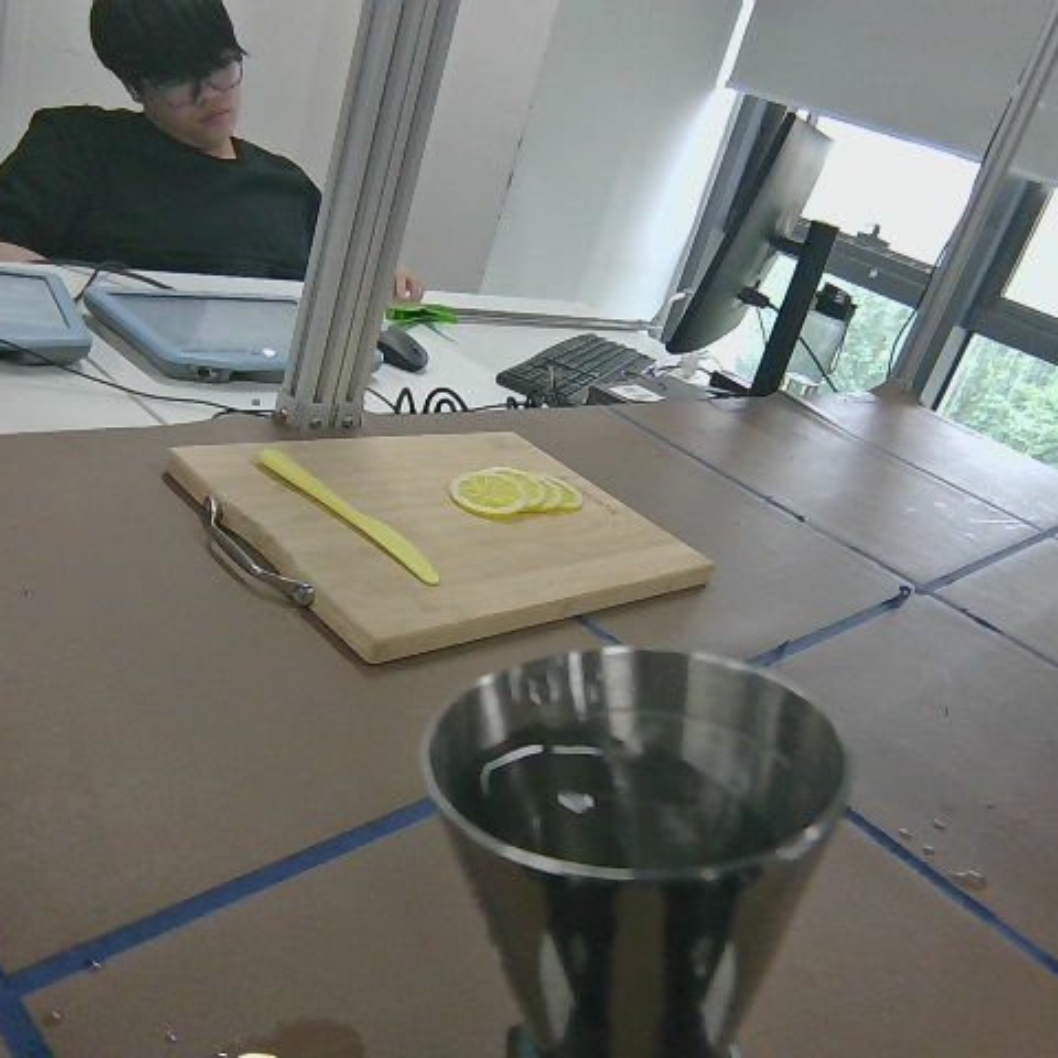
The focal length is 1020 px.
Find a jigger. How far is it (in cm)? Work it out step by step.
Location: (627, 902)
Edges: (457, 853), (818, 853)
Span in pixels = 818 - 457 = 361 px
Physical span: about 6.8 cm
Distance = focal length * physical span / span in pixels = 1020 * 6.8 / 361 = 19.2 cm
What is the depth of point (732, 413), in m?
1.291
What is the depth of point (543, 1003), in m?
0.200
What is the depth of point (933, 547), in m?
1.046
